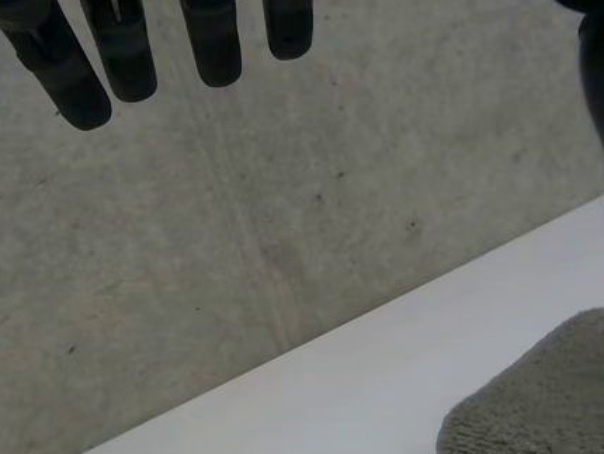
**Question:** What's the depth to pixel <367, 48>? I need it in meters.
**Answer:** 0.68

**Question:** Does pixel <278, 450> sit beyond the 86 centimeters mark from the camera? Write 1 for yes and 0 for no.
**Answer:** 0

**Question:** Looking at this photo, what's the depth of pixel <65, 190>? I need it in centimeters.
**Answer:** 54

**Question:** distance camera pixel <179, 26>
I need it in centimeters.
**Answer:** 59

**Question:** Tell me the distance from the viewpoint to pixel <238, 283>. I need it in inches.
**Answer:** 24

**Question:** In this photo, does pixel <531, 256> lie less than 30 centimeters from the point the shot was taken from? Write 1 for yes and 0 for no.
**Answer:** 0

